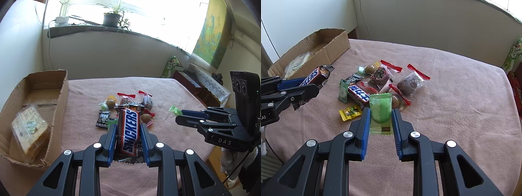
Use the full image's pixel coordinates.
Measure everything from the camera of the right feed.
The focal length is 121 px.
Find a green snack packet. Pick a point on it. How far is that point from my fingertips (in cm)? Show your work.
Where the fingertips would meet: pixel (380, 114), depth ≈ 12.9 cm
Green snack packet: pixel (380, 112), depth ≈ 12.0 cm
Forward = object depth - fingertip depth = 12.0 - 12.9 = -0.9 cm
Right of the fingertips ≈ 0.0 cm
Down from the fingertips ≈ -0.5 cm
Distance = sqrt(forward^2 + right^2 + down^2) = sqrt((-0.9)^2 + 0.0^2 + (-0.5)^2) = 1.0 cm
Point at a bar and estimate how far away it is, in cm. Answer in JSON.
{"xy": [314, 75], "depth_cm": 14.5}
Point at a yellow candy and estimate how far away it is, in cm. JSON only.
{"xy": [350, 112], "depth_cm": 21.1}
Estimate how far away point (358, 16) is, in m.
0.78
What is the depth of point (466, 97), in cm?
21.0
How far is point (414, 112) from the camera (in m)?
0.21
